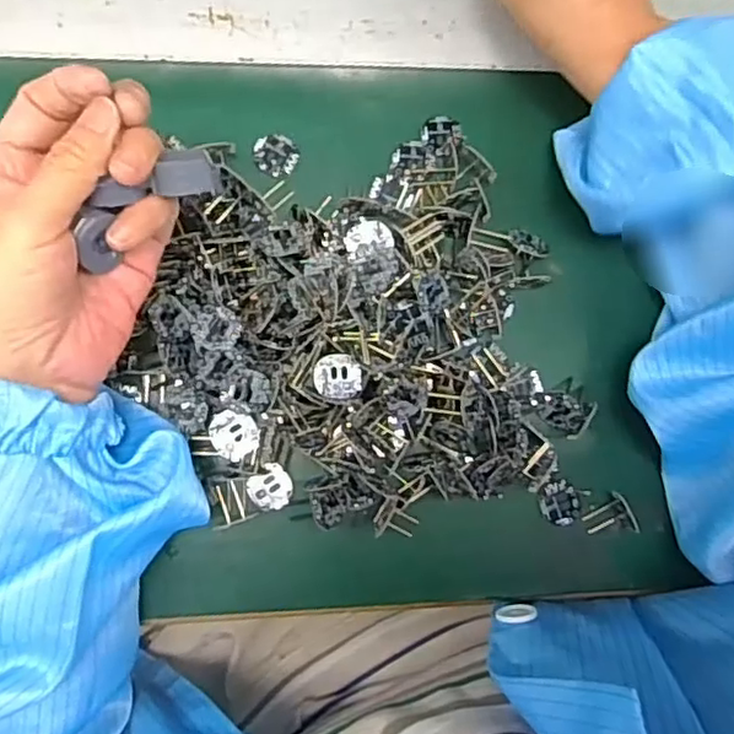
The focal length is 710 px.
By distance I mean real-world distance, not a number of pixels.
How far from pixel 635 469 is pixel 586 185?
6.30 inches

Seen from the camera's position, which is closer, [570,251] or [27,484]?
[27,484]

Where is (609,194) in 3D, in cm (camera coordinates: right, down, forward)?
(12.1, -8.6, 35.5)

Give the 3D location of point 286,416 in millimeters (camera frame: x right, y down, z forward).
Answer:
(-42, 26, 368)

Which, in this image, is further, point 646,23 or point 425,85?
point 425,85

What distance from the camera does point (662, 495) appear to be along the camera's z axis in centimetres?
40.1

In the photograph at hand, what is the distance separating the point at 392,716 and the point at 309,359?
0.177m

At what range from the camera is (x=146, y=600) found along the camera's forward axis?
364mm

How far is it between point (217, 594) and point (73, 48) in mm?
298

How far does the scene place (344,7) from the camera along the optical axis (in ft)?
1.299

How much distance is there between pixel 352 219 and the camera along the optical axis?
386 mm

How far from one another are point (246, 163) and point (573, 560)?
28.1cm

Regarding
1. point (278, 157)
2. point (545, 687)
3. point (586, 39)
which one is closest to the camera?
point (545, 687)

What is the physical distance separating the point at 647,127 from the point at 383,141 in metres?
0.138

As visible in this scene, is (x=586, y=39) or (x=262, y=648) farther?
(x=262, y=648)

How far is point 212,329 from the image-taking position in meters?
0.352

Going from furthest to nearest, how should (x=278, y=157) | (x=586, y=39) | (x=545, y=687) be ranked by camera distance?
(x=278, y=157)
(x=586, y=39)
(x=545, y=687)

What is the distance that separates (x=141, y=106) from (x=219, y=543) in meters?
0.216

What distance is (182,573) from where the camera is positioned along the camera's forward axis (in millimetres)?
369

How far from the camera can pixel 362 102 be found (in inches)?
15.55

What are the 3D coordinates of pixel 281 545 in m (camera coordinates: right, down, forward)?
(-0.045, 0.095, 0.378)

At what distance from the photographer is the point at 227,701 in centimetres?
44.8

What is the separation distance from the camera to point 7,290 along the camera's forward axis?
0.873ft
